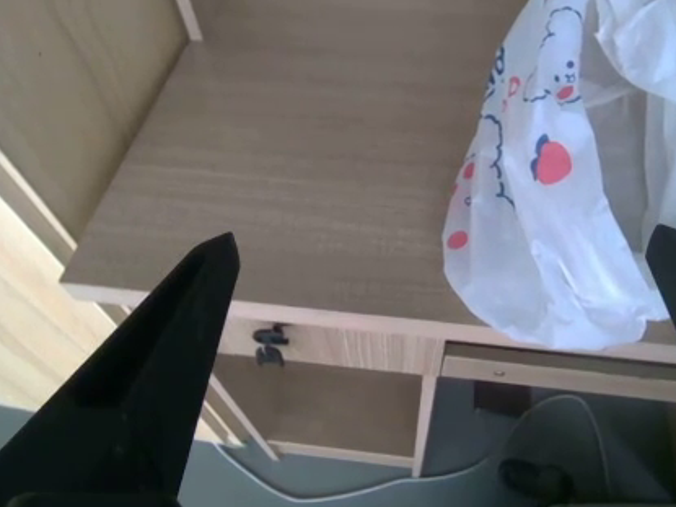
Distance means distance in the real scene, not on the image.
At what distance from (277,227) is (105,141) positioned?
19.8 centimetres

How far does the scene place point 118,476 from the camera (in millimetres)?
82

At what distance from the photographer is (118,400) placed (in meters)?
0.087

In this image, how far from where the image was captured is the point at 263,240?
1.540 feet

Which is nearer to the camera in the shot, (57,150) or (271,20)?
(57,150)

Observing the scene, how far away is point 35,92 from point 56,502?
46.0 centimetres

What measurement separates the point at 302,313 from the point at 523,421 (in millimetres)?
789

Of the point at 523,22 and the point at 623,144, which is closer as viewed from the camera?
the point at 523,22

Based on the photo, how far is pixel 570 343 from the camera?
0.348m

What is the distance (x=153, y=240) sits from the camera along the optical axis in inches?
18.78

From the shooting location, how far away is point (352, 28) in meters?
0.648

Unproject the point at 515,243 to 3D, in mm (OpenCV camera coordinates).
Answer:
(122, -6, 364)

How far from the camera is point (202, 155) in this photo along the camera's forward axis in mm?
534

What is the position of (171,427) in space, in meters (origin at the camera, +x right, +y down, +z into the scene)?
(-0.030, 0.032, 0.100)

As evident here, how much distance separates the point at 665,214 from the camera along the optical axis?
441 mm

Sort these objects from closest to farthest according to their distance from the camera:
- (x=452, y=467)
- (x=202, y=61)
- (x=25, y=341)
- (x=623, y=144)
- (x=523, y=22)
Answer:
(x=523, y=22), (x=623, y=144), (x=202, y=61), (x=25, y=341), (x=452, y=467)

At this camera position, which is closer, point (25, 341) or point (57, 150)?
point (57, 150)

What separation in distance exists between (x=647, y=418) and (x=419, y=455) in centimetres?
51.4

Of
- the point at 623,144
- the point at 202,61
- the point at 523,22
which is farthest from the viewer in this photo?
the point at 202,61

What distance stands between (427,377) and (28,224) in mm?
407

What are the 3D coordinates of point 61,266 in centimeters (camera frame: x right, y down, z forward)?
(-25.6, 1.3, 52.7)

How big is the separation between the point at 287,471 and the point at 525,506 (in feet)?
1.487

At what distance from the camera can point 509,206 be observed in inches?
14.96
